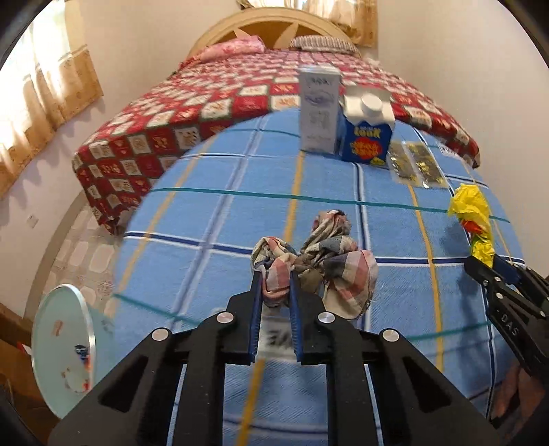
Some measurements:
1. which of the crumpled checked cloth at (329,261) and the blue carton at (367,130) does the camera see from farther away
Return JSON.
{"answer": "blue carton"}
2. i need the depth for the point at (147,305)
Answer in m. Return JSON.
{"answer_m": 0.166}
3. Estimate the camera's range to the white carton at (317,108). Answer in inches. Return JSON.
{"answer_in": 10.0}
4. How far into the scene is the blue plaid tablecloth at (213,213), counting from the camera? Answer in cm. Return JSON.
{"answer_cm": 23.8}
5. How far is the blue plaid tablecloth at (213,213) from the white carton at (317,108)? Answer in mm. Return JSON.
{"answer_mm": 196}
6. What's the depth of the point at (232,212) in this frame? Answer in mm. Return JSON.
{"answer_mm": 238}
